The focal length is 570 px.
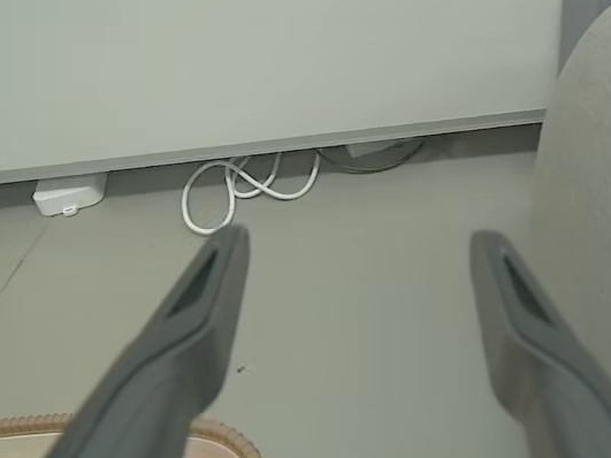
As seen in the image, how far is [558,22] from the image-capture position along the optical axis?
60.4 centimetres

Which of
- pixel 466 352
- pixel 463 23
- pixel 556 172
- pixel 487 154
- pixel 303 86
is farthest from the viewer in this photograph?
pixel 487 154

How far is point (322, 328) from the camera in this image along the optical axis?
61.0cm

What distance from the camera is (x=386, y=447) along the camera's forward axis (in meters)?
0.500

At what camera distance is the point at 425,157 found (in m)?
0.784

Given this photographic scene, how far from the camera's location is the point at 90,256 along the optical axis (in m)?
0.778

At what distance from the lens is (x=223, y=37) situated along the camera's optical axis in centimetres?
65.6

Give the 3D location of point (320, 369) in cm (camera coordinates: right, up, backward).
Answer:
(1.5, -14.2, -57.2)

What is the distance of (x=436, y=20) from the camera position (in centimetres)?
61.6

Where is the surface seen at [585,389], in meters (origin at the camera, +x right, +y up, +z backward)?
(0.036, -0.021, -0.069)

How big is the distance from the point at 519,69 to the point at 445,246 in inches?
9.12

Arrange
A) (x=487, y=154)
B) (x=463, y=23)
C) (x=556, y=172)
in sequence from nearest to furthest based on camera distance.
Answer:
(x=556, y=172), (x=463, y=23), (x=487, y=154)

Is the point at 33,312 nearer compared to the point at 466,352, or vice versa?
the point at 466,352

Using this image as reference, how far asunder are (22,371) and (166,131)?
0.331 metres

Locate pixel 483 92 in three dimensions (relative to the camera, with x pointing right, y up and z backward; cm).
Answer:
(21.9, 16.9, -67.2)

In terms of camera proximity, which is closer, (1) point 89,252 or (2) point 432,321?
(2) point 432,321

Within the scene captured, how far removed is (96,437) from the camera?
0.068m

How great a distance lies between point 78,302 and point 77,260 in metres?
0.078

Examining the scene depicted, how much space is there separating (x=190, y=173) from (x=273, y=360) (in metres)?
0.382

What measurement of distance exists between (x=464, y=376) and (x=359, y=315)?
132 mm

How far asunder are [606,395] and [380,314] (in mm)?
542

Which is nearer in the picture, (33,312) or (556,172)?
(556,172)

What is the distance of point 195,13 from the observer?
0.640 m
